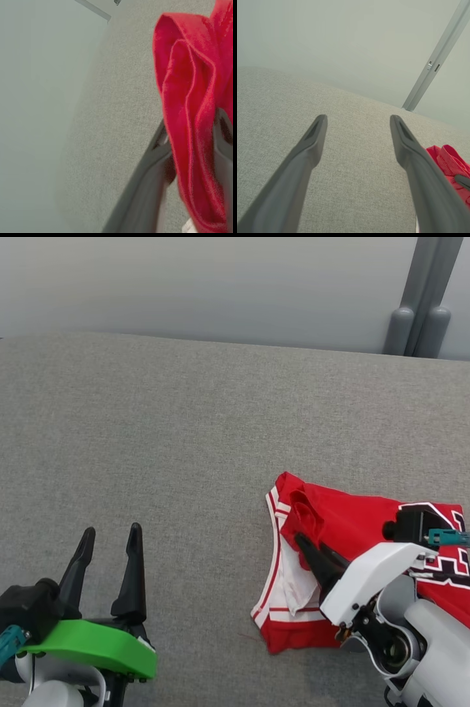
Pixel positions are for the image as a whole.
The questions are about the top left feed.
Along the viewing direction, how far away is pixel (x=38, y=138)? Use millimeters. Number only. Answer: 851
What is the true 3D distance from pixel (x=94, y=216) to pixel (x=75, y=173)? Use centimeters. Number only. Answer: 9.8
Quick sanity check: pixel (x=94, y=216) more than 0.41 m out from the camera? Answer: nope
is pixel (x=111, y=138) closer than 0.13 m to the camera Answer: nope
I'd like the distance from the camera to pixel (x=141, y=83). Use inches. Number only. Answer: 10.7
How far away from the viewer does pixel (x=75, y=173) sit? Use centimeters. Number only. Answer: 38.5
